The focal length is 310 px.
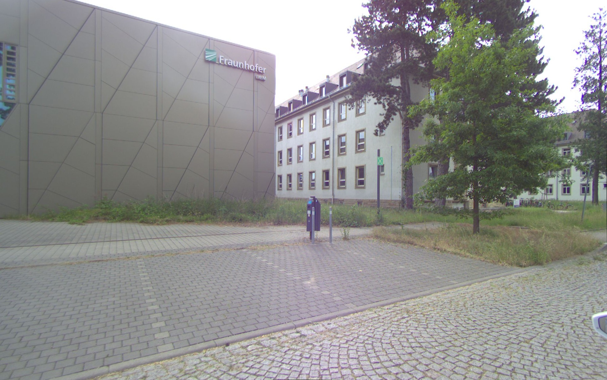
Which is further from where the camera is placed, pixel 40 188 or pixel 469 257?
pixel 40 188

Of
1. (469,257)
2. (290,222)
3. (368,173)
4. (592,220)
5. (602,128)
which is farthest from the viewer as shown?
(602,128)

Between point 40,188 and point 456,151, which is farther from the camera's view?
point 40,188

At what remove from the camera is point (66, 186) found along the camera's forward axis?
48.0 feet

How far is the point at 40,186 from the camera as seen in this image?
46.4 feet

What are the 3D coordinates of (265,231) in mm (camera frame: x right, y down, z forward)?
(-1449, 1368, 11222)

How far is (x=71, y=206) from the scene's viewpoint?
14.5 m

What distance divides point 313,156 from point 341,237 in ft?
91.7

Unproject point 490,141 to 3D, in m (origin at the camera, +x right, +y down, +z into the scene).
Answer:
(6.13, -1.64, 10.33)

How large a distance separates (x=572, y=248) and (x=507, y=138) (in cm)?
351

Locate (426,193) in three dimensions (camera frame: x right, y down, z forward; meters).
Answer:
(4.42, 0.05, 11.37)

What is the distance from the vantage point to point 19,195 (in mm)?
13761

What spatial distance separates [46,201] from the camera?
14.2 m

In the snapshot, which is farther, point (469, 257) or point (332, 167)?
point (332, 167)

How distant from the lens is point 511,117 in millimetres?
10727

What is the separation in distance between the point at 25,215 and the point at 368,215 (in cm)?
1507

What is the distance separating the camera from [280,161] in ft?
149

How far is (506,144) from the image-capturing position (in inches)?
397

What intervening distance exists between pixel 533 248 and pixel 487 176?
2411 millimetres

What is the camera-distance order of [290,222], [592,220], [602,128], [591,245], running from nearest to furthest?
[591,245] → [290,222] → [592,220] → [602,128]

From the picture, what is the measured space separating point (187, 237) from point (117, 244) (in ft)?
6.31

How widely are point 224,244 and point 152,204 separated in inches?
294

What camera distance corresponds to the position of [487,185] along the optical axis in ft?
31.9
